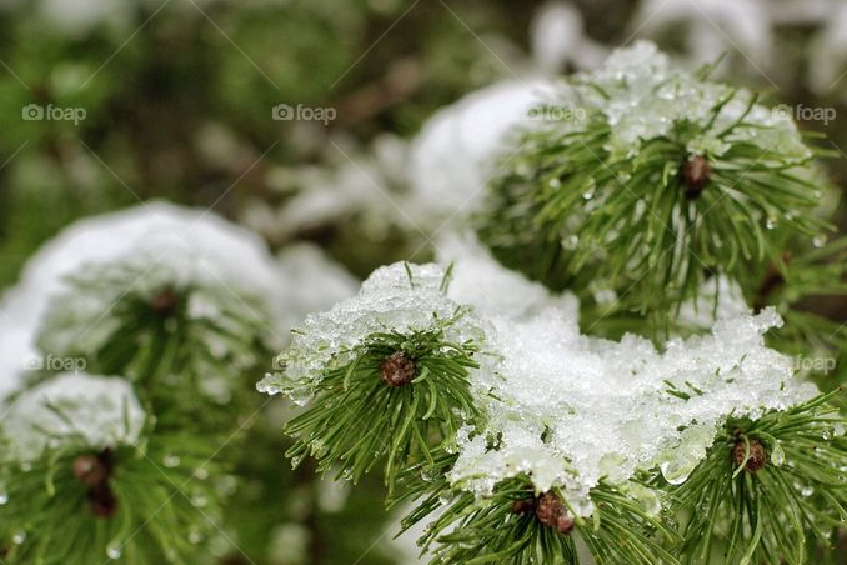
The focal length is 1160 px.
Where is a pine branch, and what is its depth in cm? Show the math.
Pixel: (652, 196)
Edges: (480, 221), (820, 176)
Size in pixels = √((820 - 480)² + (221 - 176)²) = 343 px
Physical size ≈ 8.7 cm
Distance = focal length × physical size / size in pixels = 1160 × 8.7 / 343 = 29.4 cm
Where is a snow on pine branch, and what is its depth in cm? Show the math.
Pixel: (552, 374)
Edges: (301, 329), (807, 396)
Size in pixels = √((807 - 301)² + (396 - 329)²) = 510 px
Physical size ≈ 11.7 cm
Distance = focal length × physical size / size in pixels = 1160 × 11.7 / 510 = 26.6 cm
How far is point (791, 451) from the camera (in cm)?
25.7
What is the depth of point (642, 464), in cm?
25.4
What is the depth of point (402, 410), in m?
0.258
